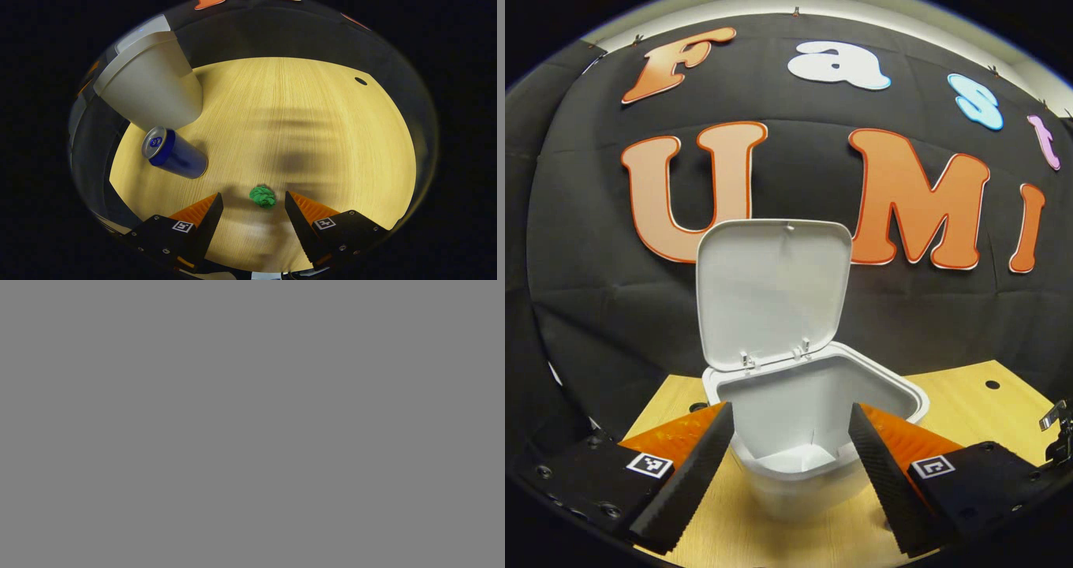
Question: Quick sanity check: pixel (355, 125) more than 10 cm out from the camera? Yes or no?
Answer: yes

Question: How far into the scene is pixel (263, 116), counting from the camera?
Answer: 24.9 cm

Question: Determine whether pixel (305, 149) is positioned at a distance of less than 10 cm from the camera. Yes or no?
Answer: no

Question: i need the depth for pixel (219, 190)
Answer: 19.3 cm

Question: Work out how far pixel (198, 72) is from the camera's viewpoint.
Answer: 47.2 cm

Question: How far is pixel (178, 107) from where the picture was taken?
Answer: 23.6 cm

